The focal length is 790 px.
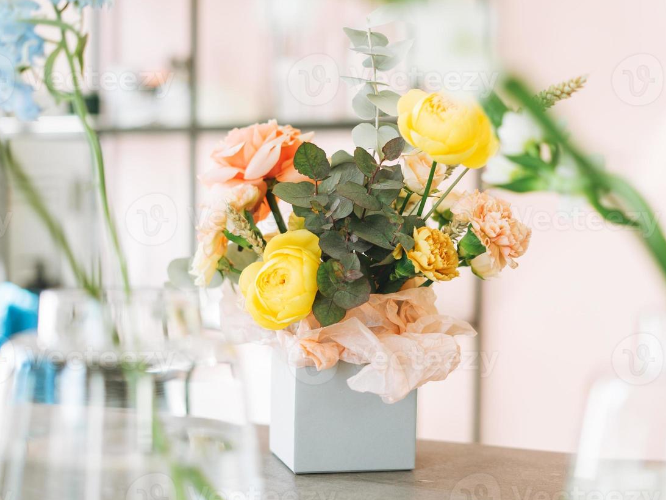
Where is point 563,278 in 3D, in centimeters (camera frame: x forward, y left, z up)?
(235, -69, -9)

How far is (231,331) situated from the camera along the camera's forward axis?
0.74 meters

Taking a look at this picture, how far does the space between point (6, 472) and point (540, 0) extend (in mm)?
2249

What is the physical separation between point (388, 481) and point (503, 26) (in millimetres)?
1930

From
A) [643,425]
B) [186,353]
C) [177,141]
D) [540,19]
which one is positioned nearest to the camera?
[643,425]

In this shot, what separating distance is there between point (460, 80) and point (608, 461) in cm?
35

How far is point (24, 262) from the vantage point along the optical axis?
3111mm

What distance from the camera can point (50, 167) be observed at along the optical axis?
10.0 ft

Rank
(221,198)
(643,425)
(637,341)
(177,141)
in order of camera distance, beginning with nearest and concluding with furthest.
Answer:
1. (643,425)
2. (637,341)
3. (221,198)
4. (177,141)

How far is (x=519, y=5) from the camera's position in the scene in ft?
7.68

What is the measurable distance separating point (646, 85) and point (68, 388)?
223cm

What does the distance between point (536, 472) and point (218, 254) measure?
14.5 inches

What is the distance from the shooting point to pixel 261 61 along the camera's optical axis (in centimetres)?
266

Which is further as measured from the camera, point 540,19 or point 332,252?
point 540,19

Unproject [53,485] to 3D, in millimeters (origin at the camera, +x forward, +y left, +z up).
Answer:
(367, 128, -108)

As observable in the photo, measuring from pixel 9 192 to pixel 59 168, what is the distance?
241mm

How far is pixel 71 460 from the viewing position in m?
0.36

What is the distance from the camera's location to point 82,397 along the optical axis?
0.37 meters

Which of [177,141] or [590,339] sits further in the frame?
[177,141]

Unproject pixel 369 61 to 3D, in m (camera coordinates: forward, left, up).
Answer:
(0.71, -0.03, 0.17)

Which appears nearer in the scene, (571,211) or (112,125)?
(571,211)

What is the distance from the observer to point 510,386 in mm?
2425

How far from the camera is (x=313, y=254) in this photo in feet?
2.20
